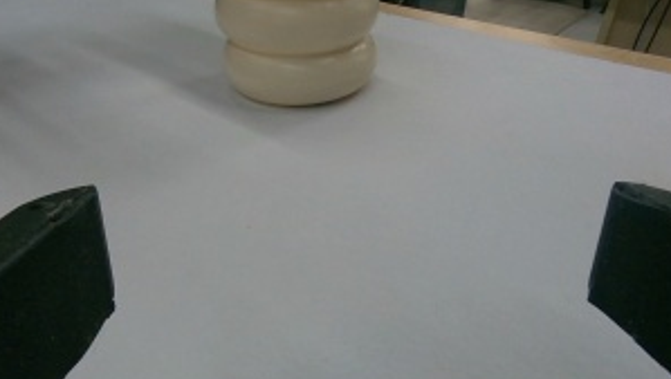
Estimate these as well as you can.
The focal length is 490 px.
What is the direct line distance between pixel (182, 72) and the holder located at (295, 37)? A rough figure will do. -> Around 0.12 m
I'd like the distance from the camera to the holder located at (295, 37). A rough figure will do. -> Around 0.29 m
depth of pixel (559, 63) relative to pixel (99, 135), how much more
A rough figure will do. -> Around 0.09 m
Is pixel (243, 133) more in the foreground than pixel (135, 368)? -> No
